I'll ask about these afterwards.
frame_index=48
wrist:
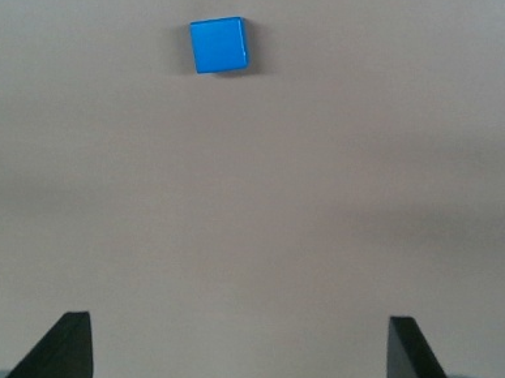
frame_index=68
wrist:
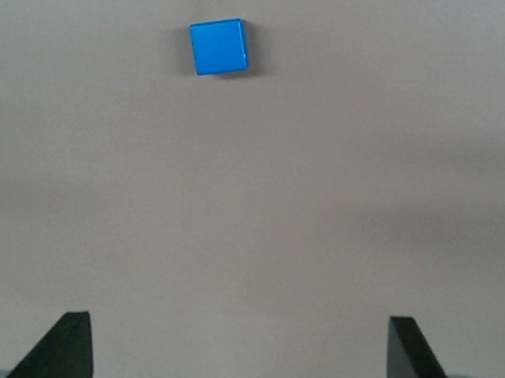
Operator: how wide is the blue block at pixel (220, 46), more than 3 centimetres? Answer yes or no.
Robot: yes
